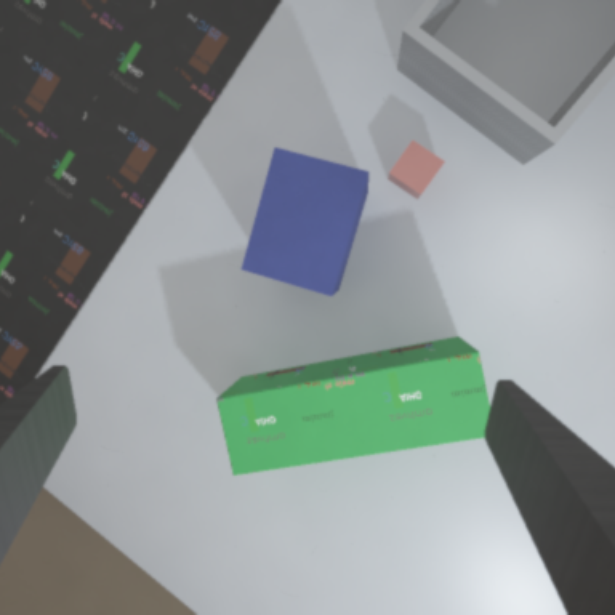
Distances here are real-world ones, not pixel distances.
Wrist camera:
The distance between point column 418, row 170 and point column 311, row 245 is 8.9 cm.
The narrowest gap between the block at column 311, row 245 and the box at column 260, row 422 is 4.4 cm.
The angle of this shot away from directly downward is 8°.
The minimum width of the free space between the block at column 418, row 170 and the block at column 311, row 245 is 1.4 cm.
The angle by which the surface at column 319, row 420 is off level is 0°.
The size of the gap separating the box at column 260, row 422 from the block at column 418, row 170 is 9.1 cm.
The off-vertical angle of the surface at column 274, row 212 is 90°.
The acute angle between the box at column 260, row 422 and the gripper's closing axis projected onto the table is 14°.
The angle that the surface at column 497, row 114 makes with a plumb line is 0°.
